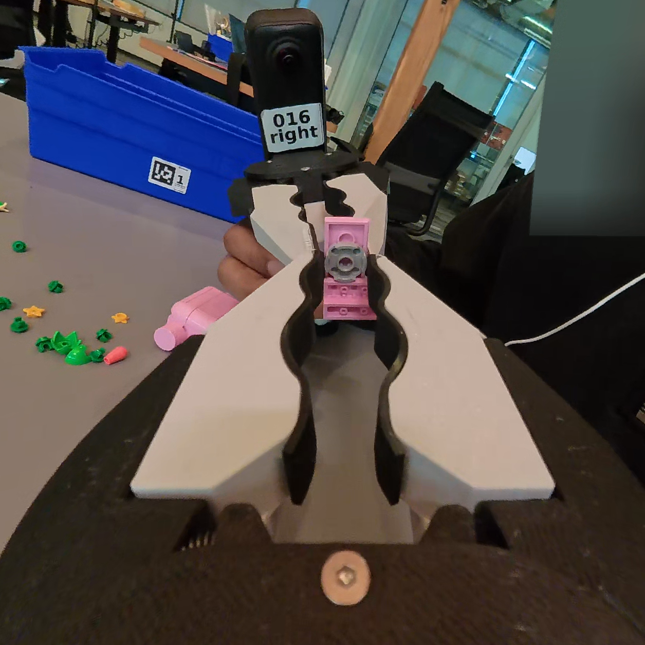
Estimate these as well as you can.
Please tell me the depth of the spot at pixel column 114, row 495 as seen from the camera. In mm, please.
67 mm.
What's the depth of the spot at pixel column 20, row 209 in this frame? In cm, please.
35.6 cm.
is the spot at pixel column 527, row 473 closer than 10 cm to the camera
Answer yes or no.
Yes.
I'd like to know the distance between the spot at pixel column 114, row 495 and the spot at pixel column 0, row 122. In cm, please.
60.4 cm.
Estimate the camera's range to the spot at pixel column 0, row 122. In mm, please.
495 mm.
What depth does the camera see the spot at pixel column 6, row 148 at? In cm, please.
44.2 cm.
